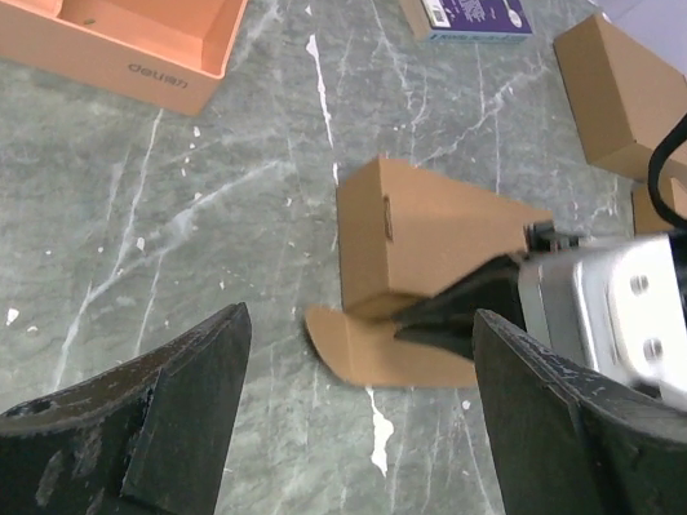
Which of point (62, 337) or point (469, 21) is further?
point (469, 21)

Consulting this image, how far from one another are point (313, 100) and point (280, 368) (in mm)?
200

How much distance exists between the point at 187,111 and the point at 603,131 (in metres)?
0.49

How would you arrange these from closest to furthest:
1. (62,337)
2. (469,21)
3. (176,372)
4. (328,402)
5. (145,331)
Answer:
(176,372)
(62,337)
(145,331)
(328,402)
(469,21)

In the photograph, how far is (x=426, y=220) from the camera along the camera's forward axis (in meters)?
0.33

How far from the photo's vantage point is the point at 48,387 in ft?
0.76

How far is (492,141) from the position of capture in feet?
1.64

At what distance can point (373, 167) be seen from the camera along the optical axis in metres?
0.33

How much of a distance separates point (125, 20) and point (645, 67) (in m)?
0.64

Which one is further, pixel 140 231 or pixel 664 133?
pixel 664 133

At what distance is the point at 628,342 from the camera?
0.14 m

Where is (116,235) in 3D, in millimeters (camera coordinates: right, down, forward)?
(-119, -12, 269)

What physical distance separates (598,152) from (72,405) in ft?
2.10

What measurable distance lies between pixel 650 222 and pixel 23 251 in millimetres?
643

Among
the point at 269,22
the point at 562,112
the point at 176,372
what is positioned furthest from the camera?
the point at 562,112

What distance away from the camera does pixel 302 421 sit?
0.29 metres

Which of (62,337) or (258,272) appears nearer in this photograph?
(62,337)

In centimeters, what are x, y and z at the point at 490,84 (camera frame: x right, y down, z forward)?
(15.6, -18.4, 52.9)

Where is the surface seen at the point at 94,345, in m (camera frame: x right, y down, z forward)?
(-0.119, 0.042, 0.247)

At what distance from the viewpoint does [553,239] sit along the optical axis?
208 mm

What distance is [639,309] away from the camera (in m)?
0.14

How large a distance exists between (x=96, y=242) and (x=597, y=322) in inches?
9.21

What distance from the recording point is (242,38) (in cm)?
35.8
